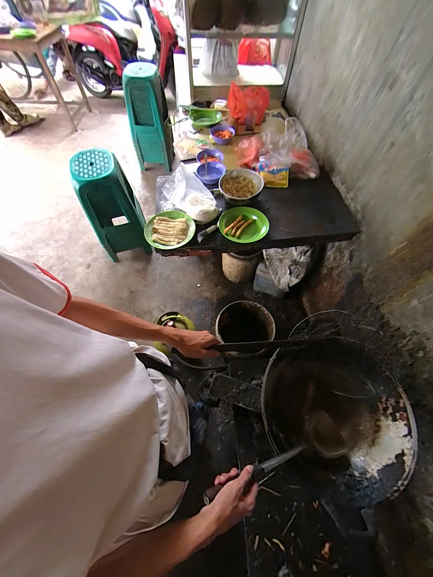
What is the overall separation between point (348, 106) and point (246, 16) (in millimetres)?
923

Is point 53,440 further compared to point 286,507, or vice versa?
point 286,507

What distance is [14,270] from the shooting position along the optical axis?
0.903 feet

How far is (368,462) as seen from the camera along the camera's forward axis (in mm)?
626

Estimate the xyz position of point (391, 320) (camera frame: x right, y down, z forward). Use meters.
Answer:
(0.680, 0.126, 0.852)

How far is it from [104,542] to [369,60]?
4.931 feet

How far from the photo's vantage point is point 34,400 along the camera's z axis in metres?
0.202

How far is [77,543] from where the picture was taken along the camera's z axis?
210mm

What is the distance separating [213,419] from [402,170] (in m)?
1.451

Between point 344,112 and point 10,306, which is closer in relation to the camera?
point 10,306

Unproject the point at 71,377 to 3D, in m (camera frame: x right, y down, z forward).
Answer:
(-0.164, 0.101, 0.248)

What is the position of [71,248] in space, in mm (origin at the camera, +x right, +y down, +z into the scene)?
(-1236, -339, 1874)

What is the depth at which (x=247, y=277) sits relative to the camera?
165.7 cm

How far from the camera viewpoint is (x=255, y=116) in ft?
4.553

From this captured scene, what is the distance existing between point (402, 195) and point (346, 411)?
2.492 feet

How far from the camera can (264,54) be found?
177.2 centimetres

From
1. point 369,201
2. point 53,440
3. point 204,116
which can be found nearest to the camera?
point 53,440

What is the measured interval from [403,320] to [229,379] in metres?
0.677

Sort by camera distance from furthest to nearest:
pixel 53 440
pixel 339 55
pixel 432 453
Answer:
1. pixel 339 55
2. pixel 432 453
3. pixel 53 440

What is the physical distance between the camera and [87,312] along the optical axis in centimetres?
42.9

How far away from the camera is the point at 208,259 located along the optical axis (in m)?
1.837

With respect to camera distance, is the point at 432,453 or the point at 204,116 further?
the point at 204,116

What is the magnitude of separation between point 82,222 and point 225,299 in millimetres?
1512
